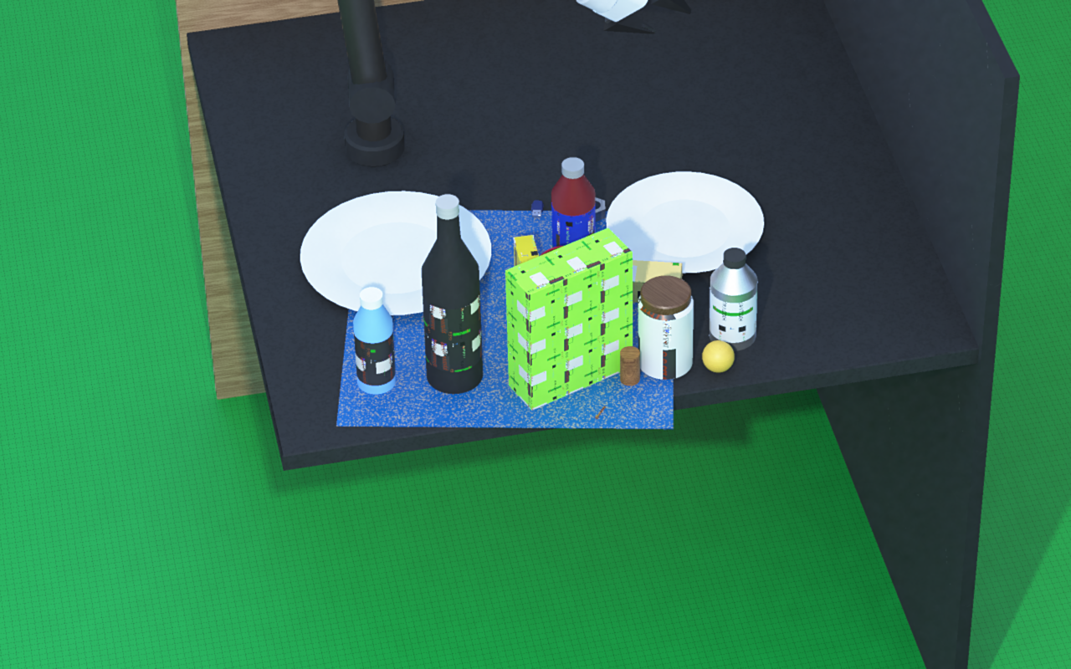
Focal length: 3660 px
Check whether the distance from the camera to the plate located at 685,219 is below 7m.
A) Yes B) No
A)

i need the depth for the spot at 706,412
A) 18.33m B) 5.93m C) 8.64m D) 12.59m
B)

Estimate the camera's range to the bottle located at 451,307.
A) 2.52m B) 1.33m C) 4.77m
C)

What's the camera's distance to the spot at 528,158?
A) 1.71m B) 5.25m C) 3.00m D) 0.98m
B)

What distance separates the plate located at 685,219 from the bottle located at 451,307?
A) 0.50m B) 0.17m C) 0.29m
A)

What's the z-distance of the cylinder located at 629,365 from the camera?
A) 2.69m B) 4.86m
B)

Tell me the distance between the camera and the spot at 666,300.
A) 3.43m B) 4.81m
B)

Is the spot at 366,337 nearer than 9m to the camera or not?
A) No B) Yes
B)

